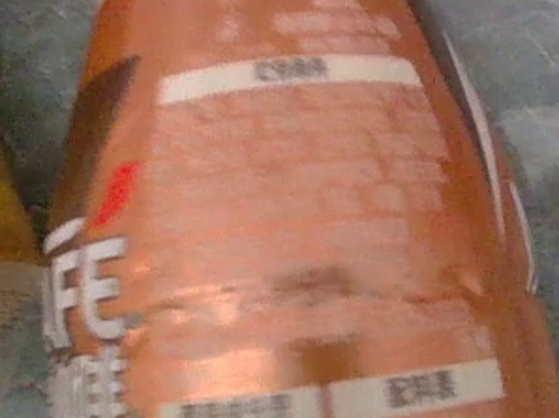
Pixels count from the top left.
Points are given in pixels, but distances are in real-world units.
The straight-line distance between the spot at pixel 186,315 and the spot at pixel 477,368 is 1 inch.
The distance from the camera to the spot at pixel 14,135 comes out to 6 inches.
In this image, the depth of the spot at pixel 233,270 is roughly 3 inches.
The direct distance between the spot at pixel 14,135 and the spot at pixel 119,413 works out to 4 inches.
